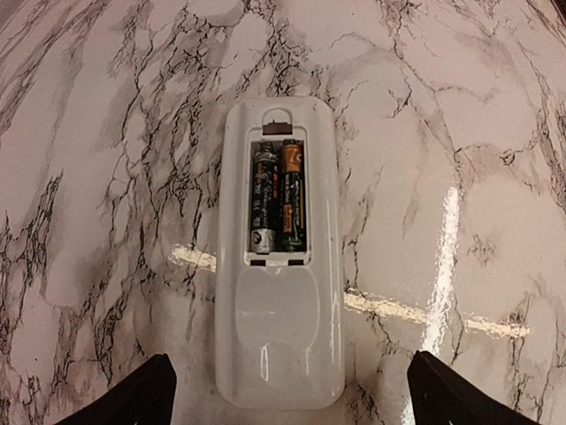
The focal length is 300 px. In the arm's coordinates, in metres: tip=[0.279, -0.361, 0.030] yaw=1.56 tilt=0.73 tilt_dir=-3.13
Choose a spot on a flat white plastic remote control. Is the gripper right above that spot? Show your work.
Flat white plastic remote control: pixel (279, 336)
Spot straight below the gripper: (291, 373)
Offset right in the picture ≈ -0.004 m
Offset up in the picture ≈ 0.014 m
Picture right, in the arm's axes = (cos(yaw), sin(yaw)) = (cos(1.56), sin(1.56)) = (0.011, 1.000)
Picture up, in the arm's axes = (-sin(yaw), cos(yaw)) = (-1.000, 0.011)
Move = offset right × picture right + offset up × picture up = -0.004 × (0.011, 1.000) + 0.014 × (-1.000, 0.011) = (-0.014, -0.004) m
New position = tip + move = (0.279, -0.361) + (-0.014, -0.004) = (0.265, -0.365) m
Distance to move = √((-0.014)² + (-0.004)²) = 0.015 m
Lined up (within 0.02 m)? 0.015 < 0.02, so yes
